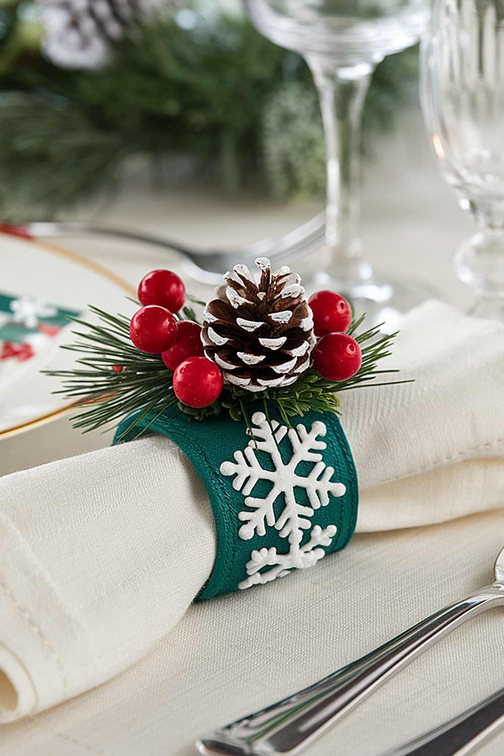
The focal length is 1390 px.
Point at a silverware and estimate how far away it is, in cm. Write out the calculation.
Location: (201, 258)
Opposite edges: (24, 228), (316, 246)
Size in pixels = √((316 − 24)² + (246 − 228)²) = 293 px
Physical size ≈ 13.4 cm
Distance from the camera = focal length × physical size / size in pixels = 1390 × 13.4 / 293 = 63.6 cm
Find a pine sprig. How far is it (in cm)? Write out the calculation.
Location: (153, 391)
Opposite edges: (48, 373), (401, 382)
Size in pixels = √((401 − 48)² + (382 − 373)²) = 353 px
Physical size ≈ 9.7 cm
Distance from the camera = focal length × physical size / size in pixels = 1390 × 9.7 / 353 = 38.2 cm
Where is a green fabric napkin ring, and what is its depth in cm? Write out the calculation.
Location: (266, 491)
Opposite edges: (139, 414), (343, 547)
Size in pixels = √((343 − 139)² + (547 − 414)²) = 244 px
Physical size ≈ 6.3 cm
Distance from the camera = focal length × physical size / size in pixels = 1390 × 6.3 / 244 = 35.9 cm
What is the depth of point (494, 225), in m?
0.500
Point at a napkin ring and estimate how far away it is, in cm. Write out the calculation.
Location: (240, 405)
Opposite edges: (143, 278), (343, 544)
Size in pixels = √((343 − 143)² + (544 − 278)²) = 333 px
Physical size ≈ 8.7 cm
Distance from the camera = focal length × physical size / size in pixels = 1390 × 8.7 / 333 = 36.3 cm
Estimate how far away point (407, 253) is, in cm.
65.4
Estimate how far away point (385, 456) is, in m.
0.377
